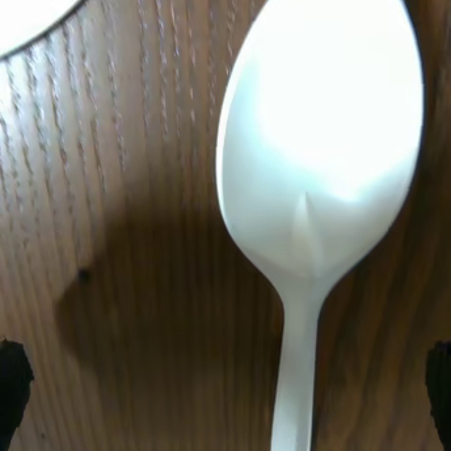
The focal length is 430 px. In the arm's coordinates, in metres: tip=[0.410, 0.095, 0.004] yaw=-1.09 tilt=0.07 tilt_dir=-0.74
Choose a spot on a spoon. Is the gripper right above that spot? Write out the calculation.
Spoon: at (323, 101)
Where the gripper would land: (214, 317)
Error right in the image: about 0.020 m
Error up in the image: about 0.056 m
Image right, in the arm's axes = (cos(yaw), sin(yaw)) = (cos(-1.09), sin(-1.09)) = (0.462, -0.887)
Image up, in the arm's axes = (-sin(yaw), cos(yaw)) = (0.887, 0.462)
Move = error right * image right + error up * image up = 0.020 * (0.462, -0.887) + 0.056 * (0.887, 0.462) = (0.059, 0.008) m
Goal = tip + move = (0.410, 0.095) + (0.059, 0.008) = (0.469, 0.103) m
Length of the move = sqrt(0.059^2 + 0.008^2) = 0.060 m
Lined up (within 0.02 m)? 0.060 >= 0.02, so no
